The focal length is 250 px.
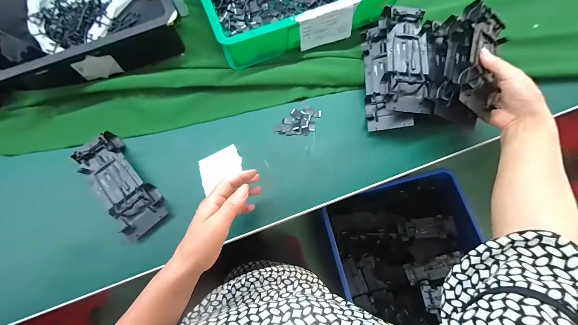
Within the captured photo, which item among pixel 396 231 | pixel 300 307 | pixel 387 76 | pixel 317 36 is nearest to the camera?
pixel 300 307

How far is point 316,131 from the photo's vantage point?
444 millimetres

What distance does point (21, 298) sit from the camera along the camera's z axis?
1.685 feet

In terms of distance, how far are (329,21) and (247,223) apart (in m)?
0.38

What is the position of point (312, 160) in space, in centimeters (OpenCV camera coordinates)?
(4.2, -0.4, 43.9)

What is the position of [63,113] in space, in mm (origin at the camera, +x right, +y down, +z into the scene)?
(-431, -93, 470)

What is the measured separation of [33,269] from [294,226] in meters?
0.80

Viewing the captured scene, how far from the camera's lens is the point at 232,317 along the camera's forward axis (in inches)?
11.13

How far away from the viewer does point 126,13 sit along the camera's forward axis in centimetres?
52.0

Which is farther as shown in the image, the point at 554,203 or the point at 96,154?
the point at 96,154

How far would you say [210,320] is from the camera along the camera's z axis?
28.3 centimetres

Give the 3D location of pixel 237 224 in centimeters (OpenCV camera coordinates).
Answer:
(-8.5, 10.1, 40.3)

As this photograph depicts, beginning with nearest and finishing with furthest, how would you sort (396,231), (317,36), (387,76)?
(387,76)
(317,36)
(396,231)

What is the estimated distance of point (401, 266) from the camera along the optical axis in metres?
0.88

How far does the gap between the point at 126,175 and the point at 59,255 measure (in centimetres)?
30.3

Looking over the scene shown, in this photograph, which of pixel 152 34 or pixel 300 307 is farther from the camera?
pixel 152 34

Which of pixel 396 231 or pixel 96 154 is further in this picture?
pixel 396 231

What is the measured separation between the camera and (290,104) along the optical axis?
460 mm

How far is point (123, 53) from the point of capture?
0.44 metres

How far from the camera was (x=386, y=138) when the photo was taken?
439 mm

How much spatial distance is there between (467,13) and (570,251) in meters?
0.37

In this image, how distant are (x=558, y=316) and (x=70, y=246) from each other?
2.576ft

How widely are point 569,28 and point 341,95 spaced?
0.45 m
